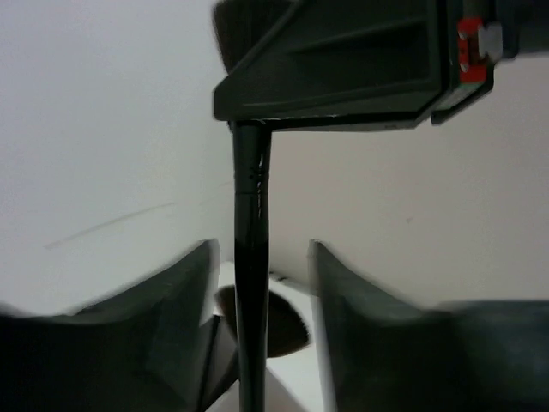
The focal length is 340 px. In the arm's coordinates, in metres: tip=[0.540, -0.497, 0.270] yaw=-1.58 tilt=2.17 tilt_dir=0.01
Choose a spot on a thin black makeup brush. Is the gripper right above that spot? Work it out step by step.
Thin black makeup brush: at (249, 223)
Going straight down, the gripper lands at: (262, 248)
Offset right in the image: about -0.005 m
Offset up in the image: about -0.020 m (as if seen from straight overhead; perspective puts the point's pixel above the landing spot)
Image right, in the arm's axes = (cos(yaw), sin(yaw)) = (cos(-1.58), sin(-1.58)) = (-0.009, -1.000)
Image up, in the arm's axes = (-sin(yaw), cos(yaw)) = (1.000, -0.009)
Move = offset right * image right + offset up * image up = -0.005 * (-0.009, -1.000) + (-0.020) * (1.000, -0.009) = (-0.020, 0.005) m
New position = tip + move = (0.540, -0.497) + (-0.020, 0.005) = (0.520, -0.492) m
Length of the move = sqrt((-0.020)^2 + 0.005^2) = 0.021 m
Lined up (within 0.02 m)? 0.021 >= 0.02, so no
